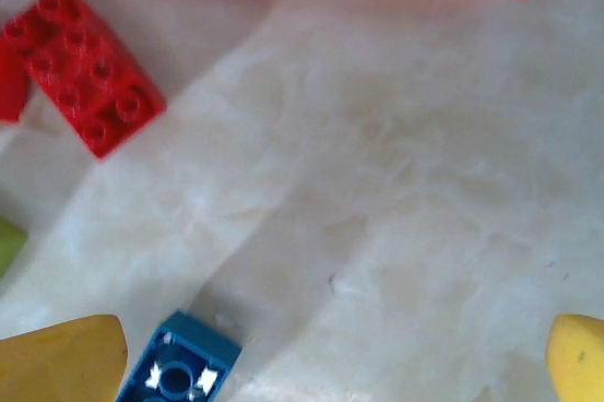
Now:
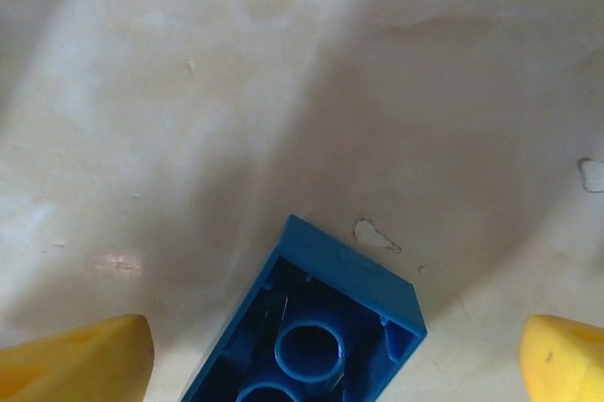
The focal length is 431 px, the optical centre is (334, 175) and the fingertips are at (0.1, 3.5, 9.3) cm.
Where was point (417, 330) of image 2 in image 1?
[228, 366]
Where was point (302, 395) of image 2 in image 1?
out of view
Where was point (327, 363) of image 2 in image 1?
[184, 389]
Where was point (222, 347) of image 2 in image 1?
[131, 377]
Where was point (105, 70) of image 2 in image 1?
[87, 233]
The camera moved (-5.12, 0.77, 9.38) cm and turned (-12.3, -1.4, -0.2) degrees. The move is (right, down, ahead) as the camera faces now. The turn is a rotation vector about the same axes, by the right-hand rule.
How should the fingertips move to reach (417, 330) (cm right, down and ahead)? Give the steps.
In image 1: (228, 366)
Lens distortion: small
With the camera's turn undone = (228, 366) rotated by (12.3, 1.4, 0.2) degrees = (245, 262)
Disparity in x = 245 - 417 = -172 px
Pixels from centre = 245 - 334 = -89 px
Depth = (focal length · move right - pixels from centre · move ahead) / disparity = (431 · (-5.12) - (-89) · 9.38) / (-172) = (-2206.72 - (-834.82)) / (-172) = -1371.9 / (-172) = 8.0 cm
Right of the camera = (x - centre x) · depth / focal length = (417 - 334) · 8.0 / 431 = 1.5 cm
Down from the camera = (y - centre y) · depth / focal length = (330 - 175) · 8.0 / 431 = 2.9 cm
Offset = (right, down, depth) - fingertips = (1.5, 2.9, 8.0) - (0.1, 3.5, 9.3) = (1.4, -0.6, -1.3) cm
If I closed now, would that point be between the fingertips? maybe
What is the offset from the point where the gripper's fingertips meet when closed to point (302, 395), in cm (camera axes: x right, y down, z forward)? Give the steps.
In image 1: out of view, so can't triangulate
Depth ≈ 8.5 cm
Right of the camera = (x - centre x) · depth / focal length = (302 - 334) · 8.5 / 431 = -0.6 cm
Down from the camera = (y - centre y) · depth / focal length = (395 - 175) · 8.5 / 431 = 4.3 cm
Offset = (right, down, depth) - fingertips = (-0.6, 4.3, 8.5) - (0.1, 3.5, 9.3) = (-0.7, 0.8, -0.8) cm
If I closed now, would that point be between the fingertips? yes
